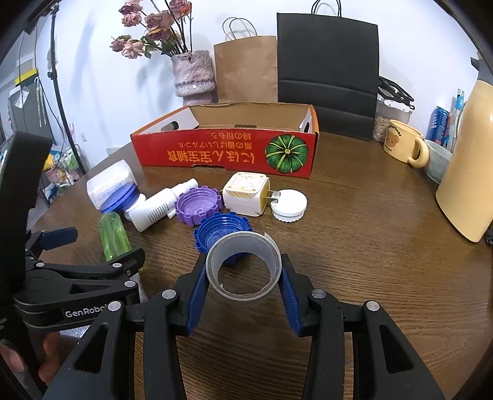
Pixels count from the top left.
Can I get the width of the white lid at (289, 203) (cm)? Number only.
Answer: 3.4
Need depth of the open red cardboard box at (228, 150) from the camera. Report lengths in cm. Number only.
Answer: 26.3
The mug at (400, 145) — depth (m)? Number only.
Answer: 0.288
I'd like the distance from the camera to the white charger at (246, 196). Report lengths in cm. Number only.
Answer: 19.1
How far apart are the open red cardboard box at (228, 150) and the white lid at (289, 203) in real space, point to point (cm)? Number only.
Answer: 12.6
